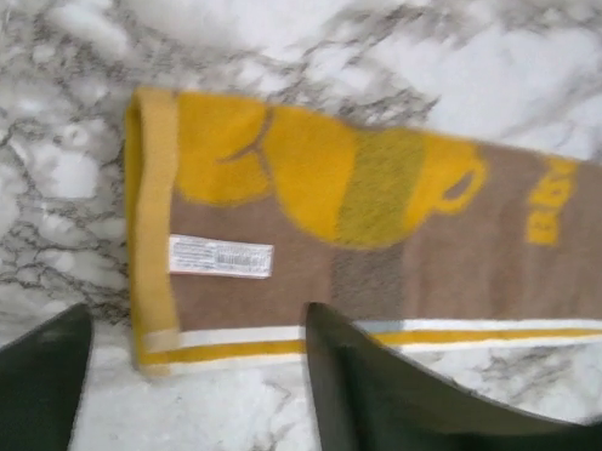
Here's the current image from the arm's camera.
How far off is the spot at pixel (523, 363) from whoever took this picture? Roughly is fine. 0.38 metres
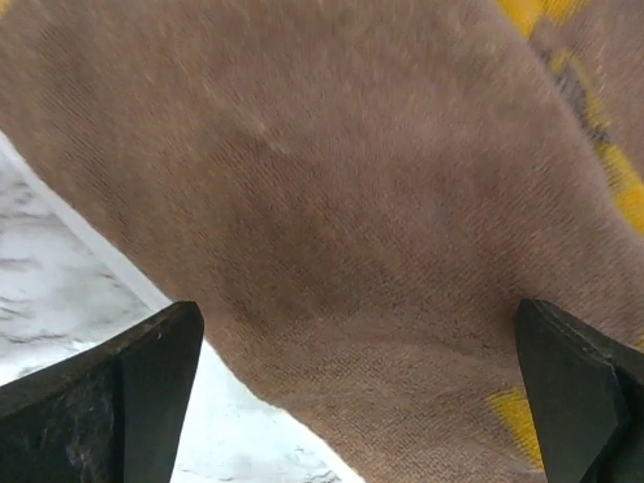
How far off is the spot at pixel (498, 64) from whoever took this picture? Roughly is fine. 0.14 metres
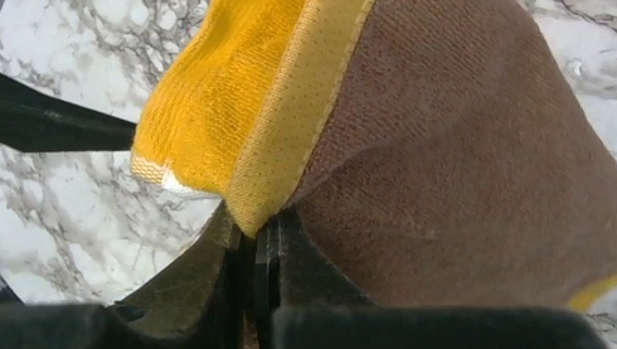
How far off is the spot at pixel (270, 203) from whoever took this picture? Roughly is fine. 0.12 metres
